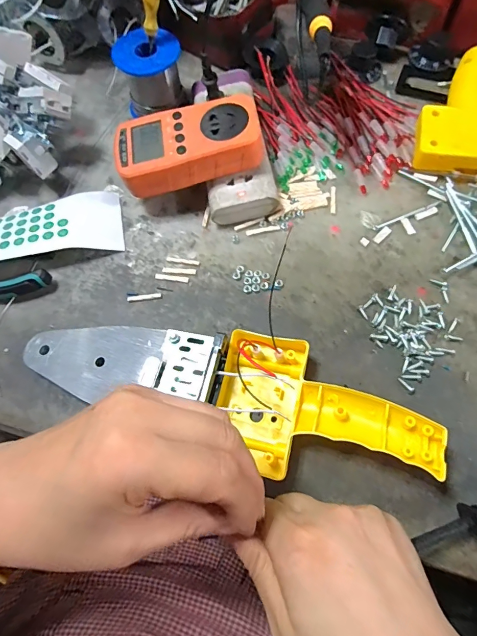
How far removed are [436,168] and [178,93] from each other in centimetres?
27.3

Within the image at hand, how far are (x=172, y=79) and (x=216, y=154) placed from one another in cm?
13.5

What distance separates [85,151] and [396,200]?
0.323m

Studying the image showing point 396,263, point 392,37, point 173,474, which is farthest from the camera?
point 392,37

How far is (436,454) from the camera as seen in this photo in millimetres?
244

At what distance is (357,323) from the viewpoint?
12.64 inches

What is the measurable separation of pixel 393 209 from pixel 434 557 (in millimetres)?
284

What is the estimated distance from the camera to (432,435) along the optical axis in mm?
248

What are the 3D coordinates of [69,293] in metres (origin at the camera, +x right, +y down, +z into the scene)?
(-0.152, -0.022, 0.345)

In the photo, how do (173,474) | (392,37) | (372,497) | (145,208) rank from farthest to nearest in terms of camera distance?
(392,37) > (145,208) > (372,497) > (173,474)

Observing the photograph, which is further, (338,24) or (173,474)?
(338,24)

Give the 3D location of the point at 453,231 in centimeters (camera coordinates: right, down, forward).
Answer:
(19.5, -7.8, 34.9)

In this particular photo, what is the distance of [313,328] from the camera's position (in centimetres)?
32.1

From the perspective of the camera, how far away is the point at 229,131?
32.7cm

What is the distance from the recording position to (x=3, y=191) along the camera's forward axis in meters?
0.397

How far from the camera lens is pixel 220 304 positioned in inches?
13.17

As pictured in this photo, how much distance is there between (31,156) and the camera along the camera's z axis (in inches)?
13.90

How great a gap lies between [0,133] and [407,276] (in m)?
0.390

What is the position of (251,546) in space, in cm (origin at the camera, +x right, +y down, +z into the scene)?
(0.6, 11.3, 19.0)

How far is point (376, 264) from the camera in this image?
343mm

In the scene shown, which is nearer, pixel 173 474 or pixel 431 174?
pixel 173 474

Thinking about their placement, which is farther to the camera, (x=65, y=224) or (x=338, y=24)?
(x=338, y=24)

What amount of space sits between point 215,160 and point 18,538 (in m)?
0.291
